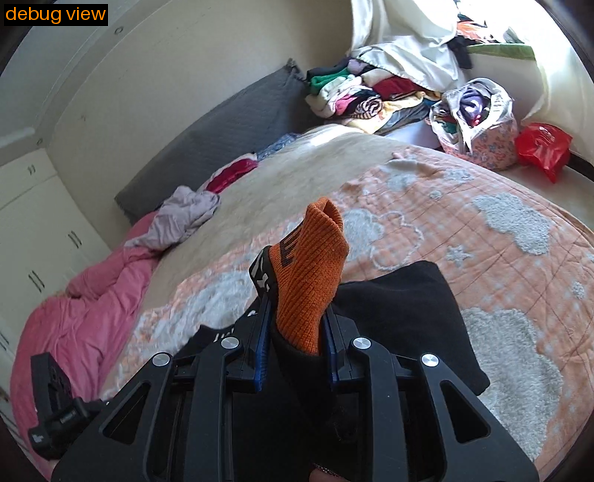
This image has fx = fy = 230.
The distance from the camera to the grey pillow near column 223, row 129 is 168.3 centimetres.
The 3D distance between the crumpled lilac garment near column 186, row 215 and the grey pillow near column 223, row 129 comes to 104.2 centimetres.
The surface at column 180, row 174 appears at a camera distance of 179.3 centimetres.
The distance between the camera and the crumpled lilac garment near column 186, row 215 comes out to 103.5 centimetres.
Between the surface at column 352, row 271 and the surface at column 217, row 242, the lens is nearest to the surface at column 352, row 271.
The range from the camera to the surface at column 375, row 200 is 41.3 centimetres.
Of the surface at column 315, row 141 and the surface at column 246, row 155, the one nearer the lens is the surface at column 315, row 141.
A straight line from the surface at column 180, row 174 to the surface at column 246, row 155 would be 66.5 centimetres long.
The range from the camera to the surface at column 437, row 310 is 16.6 centimetres.
